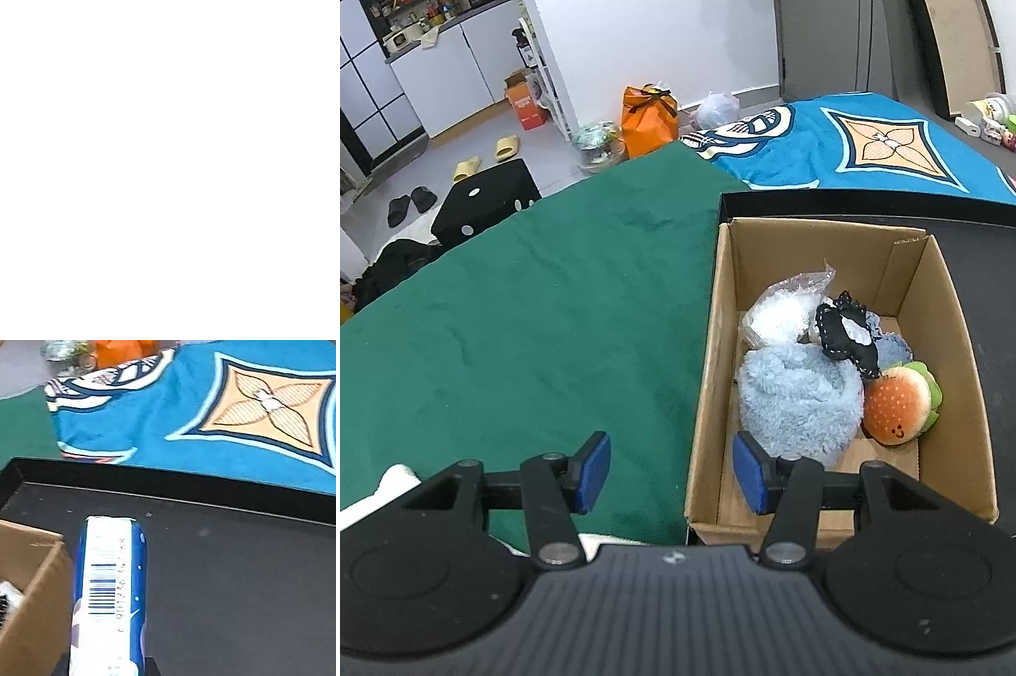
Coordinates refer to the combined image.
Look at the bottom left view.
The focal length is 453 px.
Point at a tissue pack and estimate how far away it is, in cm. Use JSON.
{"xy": [110, 636], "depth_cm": 10.7}
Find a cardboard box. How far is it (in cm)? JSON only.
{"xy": [30, 636], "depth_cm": 26.2}
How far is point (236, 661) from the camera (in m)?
0.306
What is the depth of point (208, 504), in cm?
39.9
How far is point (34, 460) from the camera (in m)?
0.459
